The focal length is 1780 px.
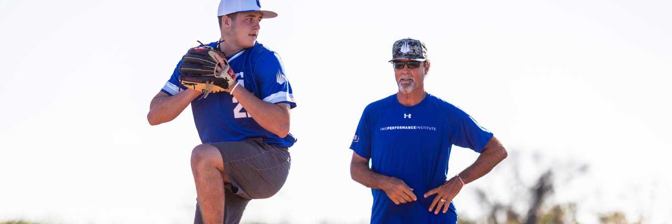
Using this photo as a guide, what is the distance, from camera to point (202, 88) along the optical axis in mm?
13297

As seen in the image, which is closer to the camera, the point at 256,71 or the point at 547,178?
the point at 256,71

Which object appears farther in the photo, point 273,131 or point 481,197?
point 481,197

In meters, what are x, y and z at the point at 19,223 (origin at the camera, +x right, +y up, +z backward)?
(-8.22, -2.89, -46.32)

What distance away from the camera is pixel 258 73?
553 inches

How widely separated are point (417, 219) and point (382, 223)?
377 mm

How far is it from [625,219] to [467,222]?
1291cm

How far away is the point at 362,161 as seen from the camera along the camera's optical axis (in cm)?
1548

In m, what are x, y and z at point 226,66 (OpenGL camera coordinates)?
(-0.81, 0.33, -13.20)

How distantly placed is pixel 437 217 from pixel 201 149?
2.50 metres

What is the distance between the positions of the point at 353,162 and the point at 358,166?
0.16 m

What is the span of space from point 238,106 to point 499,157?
2387 mm

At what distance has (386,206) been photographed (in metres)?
14.9

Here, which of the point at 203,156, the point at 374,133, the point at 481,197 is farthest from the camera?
the point at 481,197

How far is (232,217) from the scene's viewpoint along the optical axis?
14548 millimetres

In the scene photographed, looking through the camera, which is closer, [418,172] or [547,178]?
[418,172]

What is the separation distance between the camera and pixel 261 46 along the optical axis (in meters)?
14.6

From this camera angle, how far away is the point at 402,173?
48.6 ft

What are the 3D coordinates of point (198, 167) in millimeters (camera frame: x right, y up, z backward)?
(-994, -405, -12946)

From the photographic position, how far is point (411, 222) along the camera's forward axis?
48.1 ft

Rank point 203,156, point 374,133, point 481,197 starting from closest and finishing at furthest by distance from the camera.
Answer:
point 203,156 < point 374,133 < point 481,197

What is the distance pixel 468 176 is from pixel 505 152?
0.51 metres

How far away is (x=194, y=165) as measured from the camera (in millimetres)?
12978
